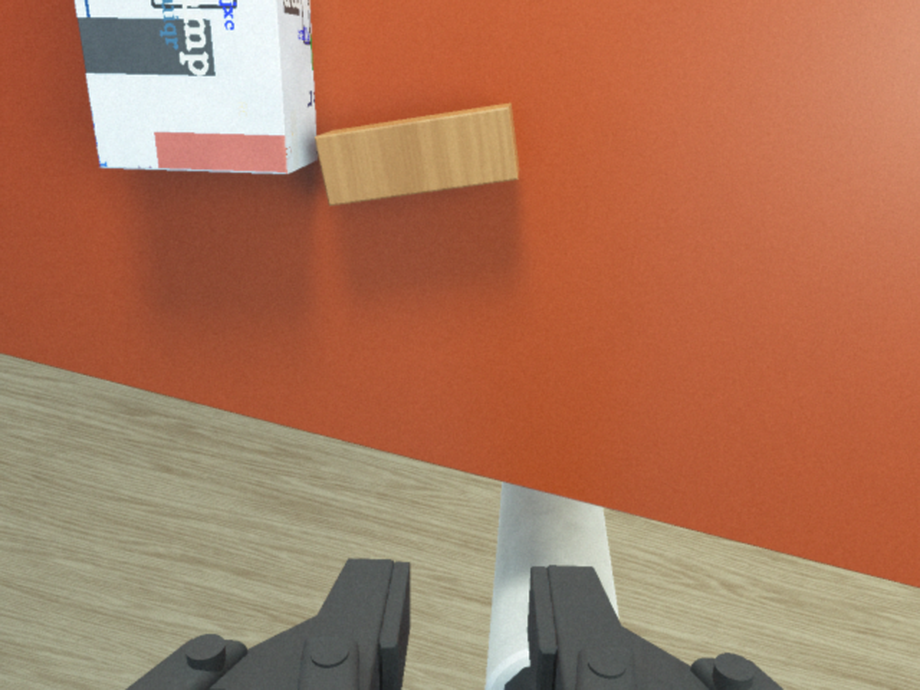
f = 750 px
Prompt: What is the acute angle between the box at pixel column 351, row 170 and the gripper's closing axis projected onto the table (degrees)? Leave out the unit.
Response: 10

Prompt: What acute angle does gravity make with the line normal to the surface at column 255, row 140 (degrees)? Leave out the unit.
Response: 0

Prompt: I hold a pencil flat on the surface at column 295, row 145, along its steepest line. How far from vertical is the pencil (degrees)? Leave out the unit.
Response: 0

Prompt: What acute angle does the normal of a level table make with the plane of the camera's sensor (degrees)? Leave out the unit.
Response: 68

